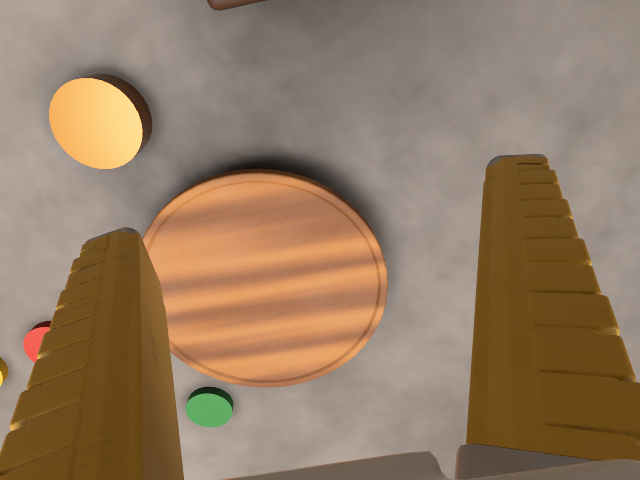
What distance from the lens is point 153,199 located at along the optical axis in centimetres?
31.8

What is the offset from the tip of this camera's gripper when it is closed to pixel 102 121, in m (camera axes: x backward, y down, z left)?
(-0.106, -0.066, 0.127)

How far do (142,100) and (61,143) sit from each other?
0.055 m

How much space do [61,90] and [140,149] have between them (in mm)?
52

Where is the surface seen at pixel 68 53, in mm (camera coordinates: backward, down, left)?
(-276, -112, 151)

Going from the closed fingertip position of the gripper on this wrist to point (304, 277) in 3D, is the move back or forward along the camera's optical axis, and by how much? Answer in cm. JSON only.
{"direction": "forward", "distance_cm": 14.8}

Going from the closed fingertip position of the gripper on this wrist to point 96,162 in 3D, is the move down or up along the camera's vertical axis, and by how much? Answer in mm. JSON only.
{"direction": "up", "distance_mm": 43}

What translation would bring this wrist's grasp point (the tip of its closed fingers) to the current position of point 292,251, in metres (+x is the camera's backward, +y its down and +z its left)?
(-0.139, 0.012, 0.016)

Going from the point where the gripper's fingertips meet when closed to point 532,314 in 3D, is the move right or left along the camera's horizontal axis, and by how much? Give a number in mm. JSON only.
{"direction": "right", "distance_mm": 39}

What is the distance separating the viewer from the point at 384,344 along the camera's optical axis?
380 millimetres

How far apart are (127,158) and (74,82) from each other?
0.050m

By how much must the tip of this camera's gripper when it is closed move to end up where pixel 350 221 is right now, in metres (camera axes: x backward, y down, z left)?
(-0.130, -0.007, -0.022)

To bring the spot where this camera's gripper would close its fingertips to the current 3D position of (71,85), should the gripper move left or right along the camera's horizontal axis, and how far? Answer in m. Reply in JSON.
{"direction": "left", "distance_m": 0.141}

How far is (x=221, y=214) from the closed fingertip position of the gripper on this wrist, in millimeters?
140

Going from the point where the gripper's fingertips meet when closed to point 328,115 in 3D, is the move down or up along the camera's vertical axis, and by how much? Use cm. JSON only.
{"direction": "up", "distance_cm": 7.5}

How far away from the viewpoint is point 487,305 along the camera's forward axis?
0.089m

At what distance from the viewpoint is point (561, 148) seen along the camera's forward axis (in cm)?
30.9

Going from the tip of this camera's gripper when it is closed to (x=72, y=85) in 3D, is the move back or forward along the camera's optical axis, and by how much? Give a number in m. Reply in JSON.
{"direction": "forward", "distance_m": 0.097}

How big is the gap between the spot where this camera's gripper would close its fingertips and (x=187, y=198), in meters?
0.145

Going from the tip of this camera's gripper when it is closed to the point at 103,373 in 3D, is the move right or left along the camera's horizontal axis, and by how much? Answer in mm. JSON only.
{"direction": "left", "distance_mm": 41}
